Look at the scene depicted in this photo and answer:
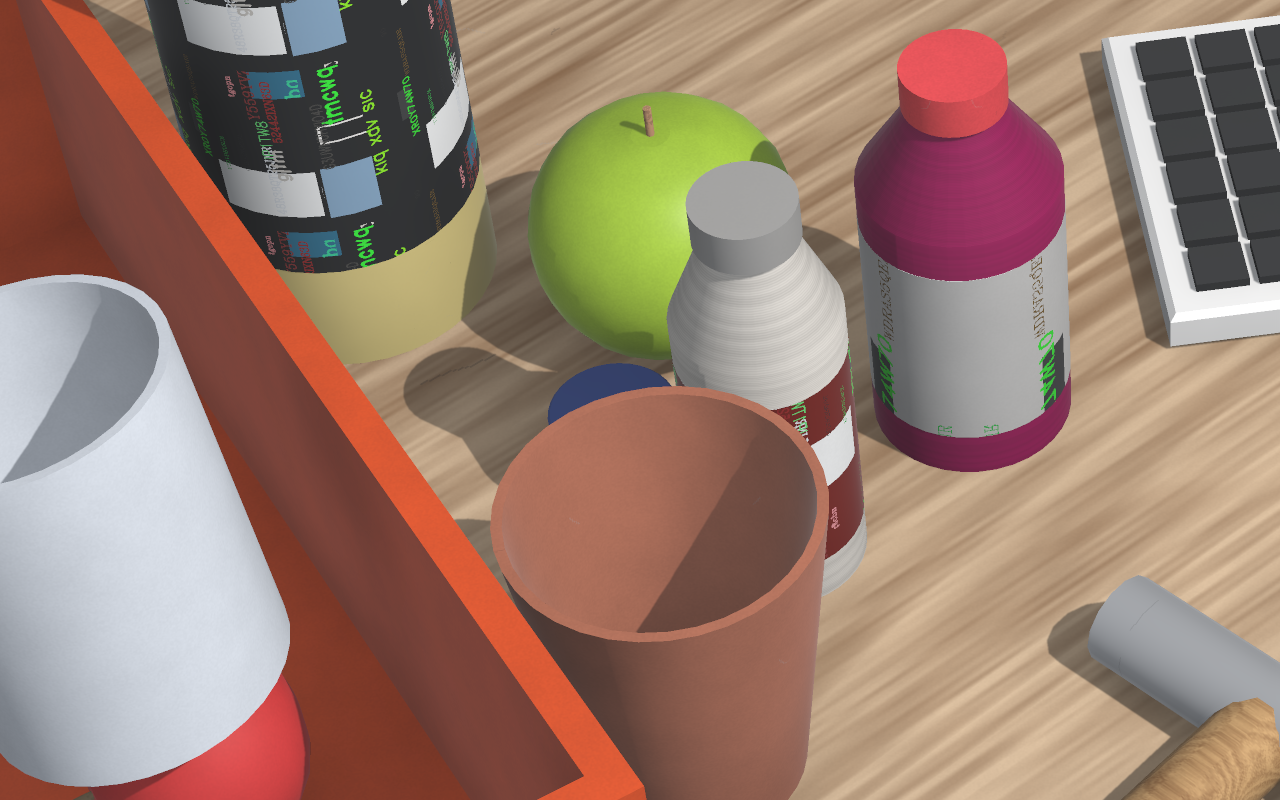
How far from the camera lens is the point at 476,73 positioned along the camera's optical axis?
1216mm

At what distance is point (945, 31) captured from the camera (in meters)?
1.00

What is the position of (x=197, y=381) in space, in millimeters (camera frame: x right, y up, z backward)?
(-136, 6, -1118)

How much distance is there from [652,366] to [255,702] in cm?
22.0

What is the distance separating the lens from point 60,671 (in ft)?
2.98

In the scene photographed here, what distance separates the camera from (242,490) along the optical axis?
1.09 metres

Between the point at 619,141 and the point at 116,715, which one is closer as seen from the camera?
the point at 116,715

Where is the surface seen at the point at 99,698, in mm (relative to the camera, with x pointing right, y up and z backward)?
(-135, -75, -913)

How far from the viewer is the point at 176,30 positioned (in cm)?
104.6

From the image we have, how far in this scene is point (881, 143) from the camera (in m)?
1.01

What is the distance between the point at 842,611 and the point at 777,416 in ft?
0.34

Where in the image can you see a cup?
[673,556]

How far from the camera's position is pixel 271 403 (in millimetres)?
1019

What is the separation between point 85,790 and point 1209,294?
1.185 feet

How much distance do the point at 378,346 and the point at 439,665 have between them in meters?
0.19

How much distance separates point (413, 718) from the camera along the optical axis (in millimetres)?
1026

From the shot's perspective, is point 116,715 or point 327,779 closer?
point 116,715

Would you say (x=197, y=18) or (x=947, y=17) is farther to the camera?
(x=947, y=17)
